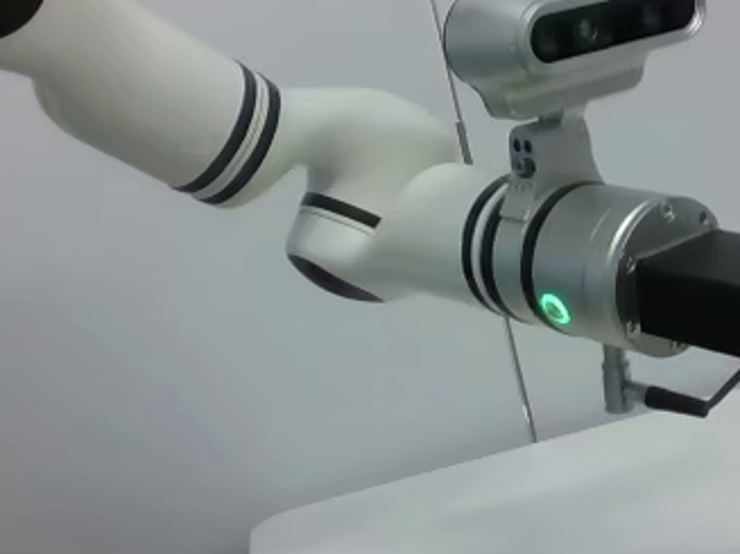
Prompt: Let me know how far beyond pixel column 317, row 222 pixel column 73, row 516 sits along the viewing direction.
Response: by 24.3 centimeters

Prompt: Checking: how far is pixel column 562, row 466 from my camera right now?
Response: Looks like 80.5 centimeters.

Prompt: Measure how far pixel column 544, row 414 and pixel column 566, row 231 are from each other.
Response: Close to 38.9 centimeters.

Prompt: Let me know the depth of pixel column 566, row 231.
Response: Roughly 52.0 centimeters from the viewpoint.

